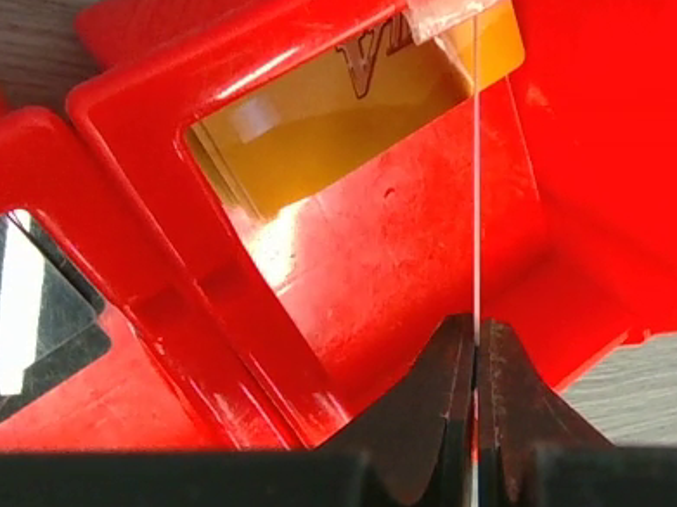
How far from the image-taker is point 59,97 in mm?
178

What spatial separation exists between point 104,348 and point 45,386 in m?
0.015

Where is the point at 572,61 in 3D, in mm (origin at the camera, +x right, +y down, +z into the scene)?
(61, -51, 188)

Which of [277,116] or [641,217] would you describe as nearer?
[277,116]

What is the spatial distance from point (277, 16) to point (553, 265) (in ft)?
0.596

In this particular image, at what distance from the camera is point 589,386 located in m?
0.322

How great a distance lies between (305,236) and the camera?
217mm

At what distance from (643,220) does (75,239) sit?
0.154 metres

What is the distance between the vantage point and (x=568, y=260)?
257 mm

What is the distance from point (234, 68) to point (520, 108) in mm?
141

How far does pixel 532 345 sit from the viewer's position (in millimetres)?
245

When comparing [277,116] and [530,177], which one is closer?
[277,116]

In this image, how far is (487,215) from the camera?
0.800 feet

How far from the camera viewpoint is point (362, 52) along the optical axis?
18.2 cm

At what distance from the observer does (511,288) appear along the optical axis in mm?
262

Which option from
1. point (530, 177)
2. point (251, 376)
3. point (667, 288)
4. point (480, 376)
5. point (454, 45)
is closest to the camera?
point (480, 376)

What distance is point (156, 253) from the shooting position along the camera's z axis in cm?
11.6

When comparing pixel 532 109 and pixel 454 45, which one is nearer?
pixel 454 45

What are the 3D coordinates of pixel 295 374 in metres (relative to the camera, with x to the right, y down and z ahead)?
(-0.007, 0.021, 0.134)

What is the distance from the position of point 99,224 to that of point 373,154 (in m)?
0.097

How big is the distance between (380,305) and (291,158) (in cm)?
7.1

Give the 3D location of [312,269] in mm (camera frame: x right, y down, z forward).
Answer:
(-7, 4, 223)

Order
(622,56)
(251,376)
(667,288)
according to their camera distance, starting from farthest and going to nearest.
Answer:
(667,288)
(622,56)
(251,376)
